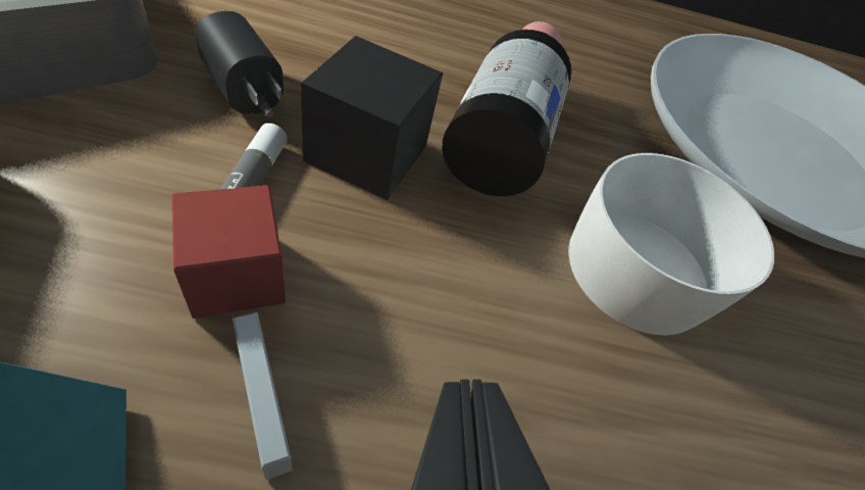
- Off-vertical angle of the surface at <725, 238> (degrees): 4 deg
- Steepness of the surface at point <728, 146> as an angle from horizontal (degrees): 0 deg
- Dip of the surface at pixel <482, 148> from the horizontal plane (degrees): 90 deg
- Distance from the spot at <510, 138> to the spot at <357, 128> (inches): 3 in
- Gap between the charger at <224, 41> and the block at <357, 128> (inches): 1 in
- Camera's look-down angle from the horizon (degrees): 51 deg
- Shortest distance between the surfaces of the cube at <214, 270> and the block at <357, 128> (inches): 2 in
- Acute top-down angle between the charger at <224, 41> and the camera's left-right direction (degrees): 56 deg
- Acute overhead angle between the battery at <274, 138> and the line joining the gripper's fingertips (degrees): 79 deg
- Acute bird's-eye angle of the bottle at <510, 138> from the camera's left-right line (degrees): 71 deg
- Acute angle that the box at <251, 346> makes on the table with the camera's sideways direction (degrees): 68 deg
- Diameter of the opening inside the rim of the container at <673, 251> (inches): 3 in
